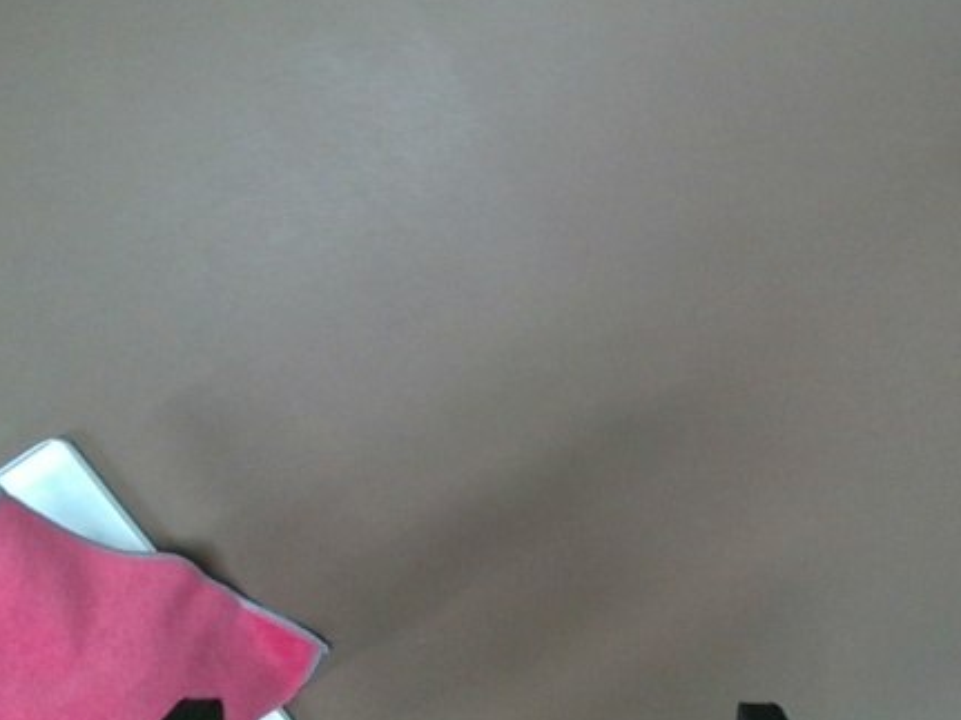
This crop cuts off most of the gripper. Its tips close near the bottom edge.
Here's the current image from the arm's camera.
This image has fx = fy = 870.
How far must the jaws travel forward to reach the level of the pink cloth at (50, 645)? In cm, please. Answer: 25.3cm ahead.
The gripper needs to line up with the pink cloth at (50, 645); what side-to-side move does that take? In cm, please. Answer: I'd say 23.3cm left.
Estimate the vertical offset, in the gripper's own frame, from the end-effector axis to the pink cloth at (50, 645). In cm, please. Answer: It's 8.8cm down.
